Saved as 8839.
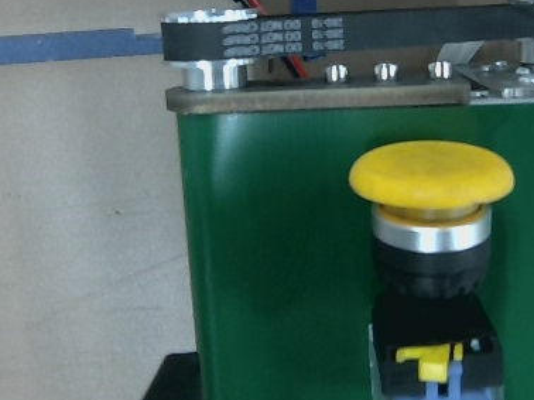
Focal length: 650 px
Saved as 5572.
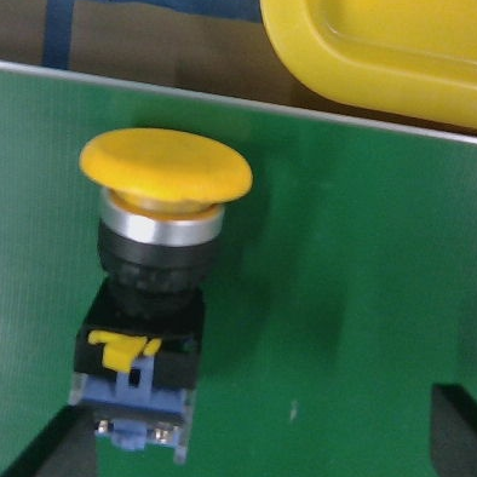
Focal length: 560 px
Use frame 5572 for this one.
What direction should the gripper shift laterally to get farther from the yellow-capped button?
right
